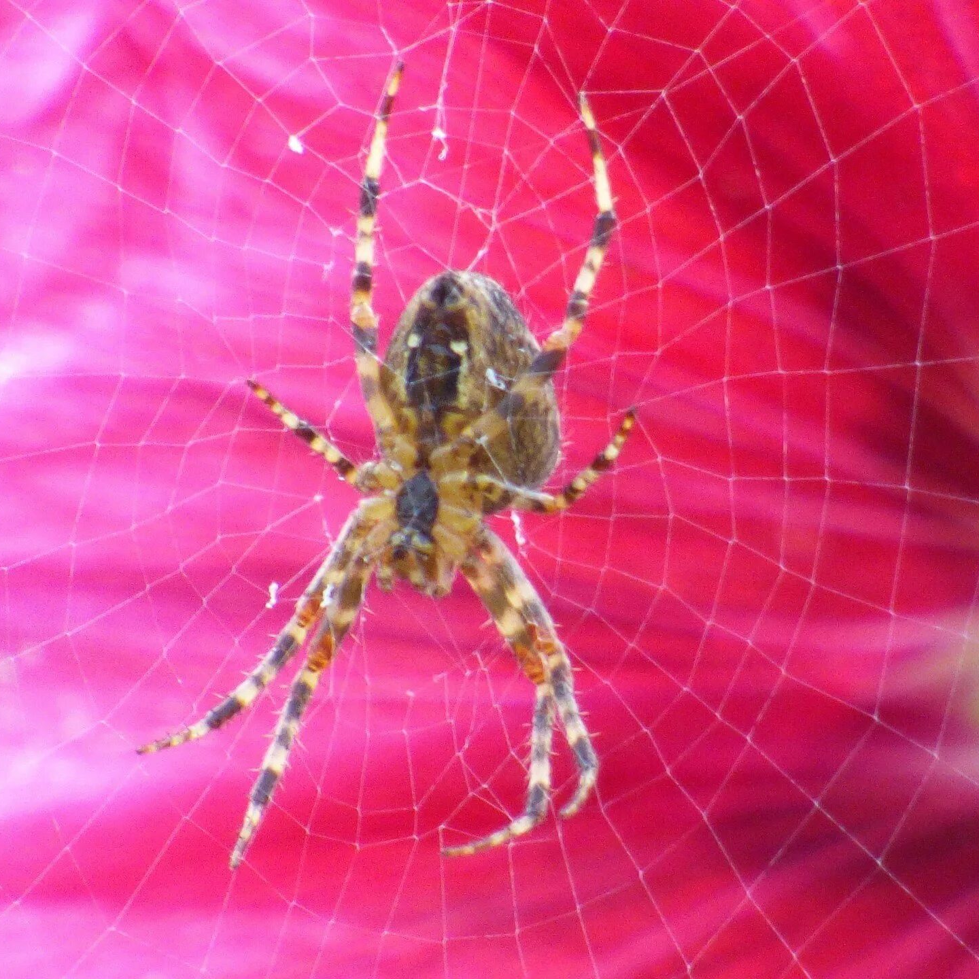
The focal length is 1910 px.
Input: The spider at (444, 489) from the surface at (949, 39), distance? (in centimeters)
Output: 2.9
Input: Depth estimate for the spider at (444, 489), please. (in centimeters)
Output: 7.8
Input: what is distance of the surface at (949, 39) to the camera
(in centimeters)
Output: 8.3
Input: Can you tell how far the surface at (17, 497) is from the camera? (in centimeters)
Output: 9.5
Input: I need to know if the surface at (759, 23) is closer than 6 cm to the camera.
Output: no
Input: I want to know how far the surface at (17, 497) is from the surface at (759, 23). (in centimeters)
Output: 4.3
